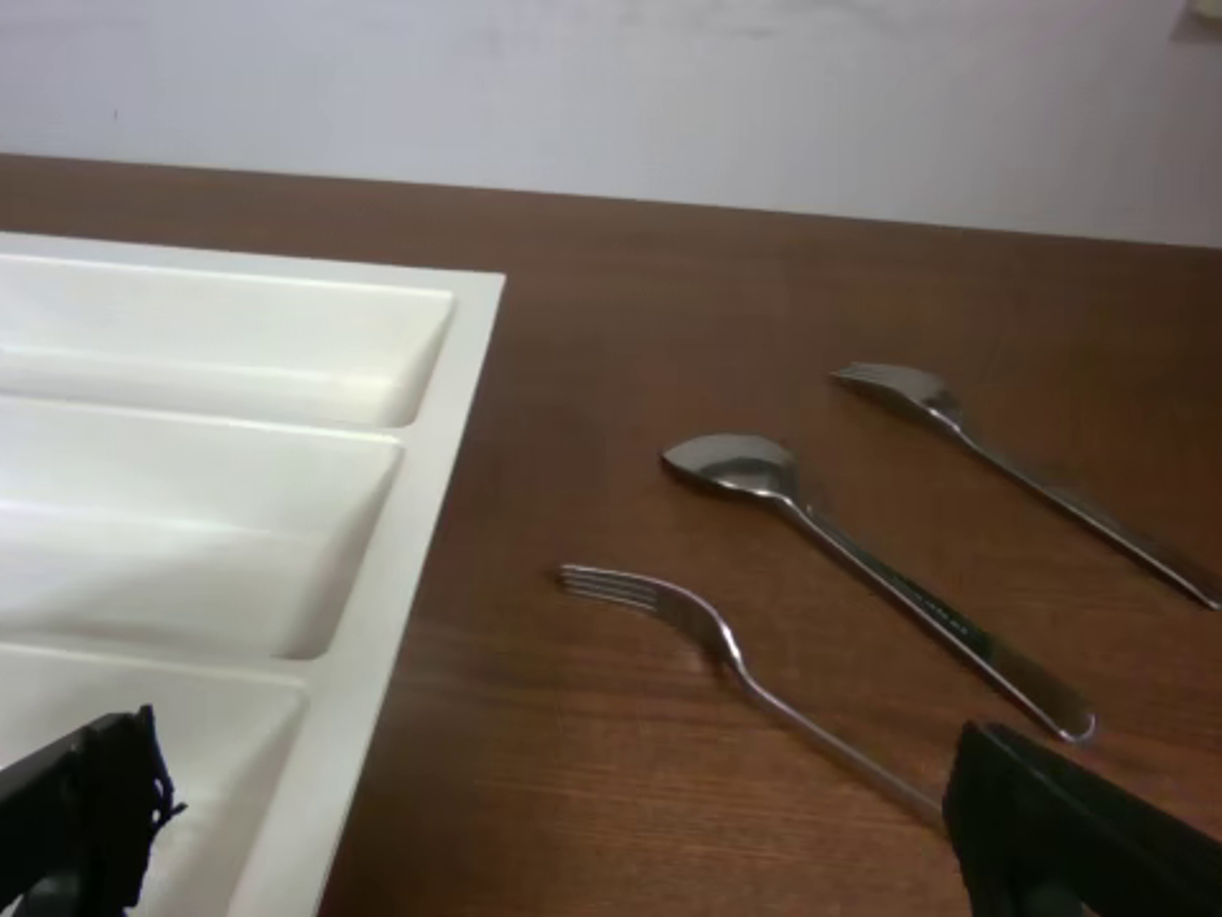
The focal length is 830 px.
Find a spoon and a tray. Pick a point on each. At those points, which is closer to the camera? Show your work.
Spoon: pixel (734, 462), depth ≈ 35.5 cm
Tray: pixel (105, 444), depth ≈ 30.7 cm
Depths: 30.7 < 35.5
Answer: tray
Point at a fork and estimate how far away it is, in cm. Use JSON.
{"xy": [915, 390], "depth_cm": 40.0}
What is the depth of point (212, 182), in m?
0.58
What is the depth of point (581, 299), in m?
0.48
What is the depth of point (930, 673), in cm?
28.7
